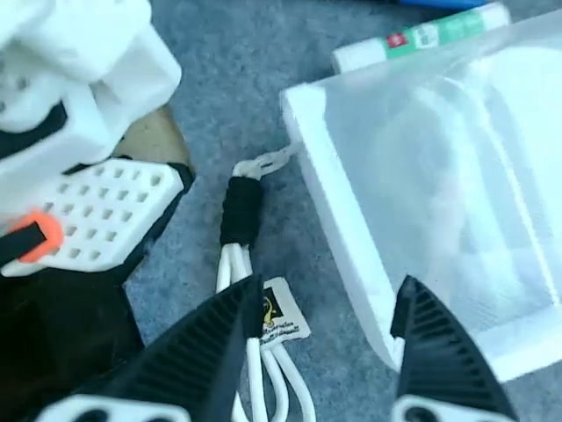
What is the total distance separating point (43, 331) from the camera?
0.180m

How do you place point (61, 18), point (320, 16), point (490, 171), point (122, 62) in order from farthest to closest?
point (320, 16) → point (490, 171) → point (122, 62) → point (61, 18)

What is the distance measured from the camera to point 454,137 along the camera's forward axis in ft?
0.561

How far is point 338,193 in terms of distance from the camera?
0.489 feet

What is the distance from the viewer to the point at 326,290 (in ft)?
0.596

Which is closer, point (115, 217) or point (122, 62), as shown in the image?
point (122, 62)

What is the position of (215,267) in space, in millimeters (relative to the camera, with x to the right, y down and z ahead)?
(-36, 26, 184)

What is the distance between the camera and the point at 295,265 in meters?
0.183

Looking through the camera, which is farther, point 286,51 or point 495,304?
point 286,51

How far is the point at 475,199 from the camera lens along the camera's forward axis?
16.8cm

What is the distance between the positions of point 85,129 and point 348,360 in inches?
5.56

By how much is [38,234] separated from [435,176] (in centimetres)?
16.7

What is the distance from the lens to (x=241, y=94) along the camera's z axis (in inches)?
7.66

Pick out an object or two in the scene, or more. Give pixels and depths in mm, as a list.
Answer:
- glue stick (421, 34): 179 mm

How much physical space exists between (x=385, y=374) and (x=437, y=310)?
3.31 inches

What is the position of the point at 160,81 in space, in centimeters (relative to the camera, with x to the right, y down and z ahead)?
(-5.2, -5.2, 15.8)

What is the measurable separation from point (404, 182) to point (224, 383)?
11.1 centimetres

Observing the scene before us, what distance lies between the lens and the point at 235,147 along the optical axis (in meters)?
0.191
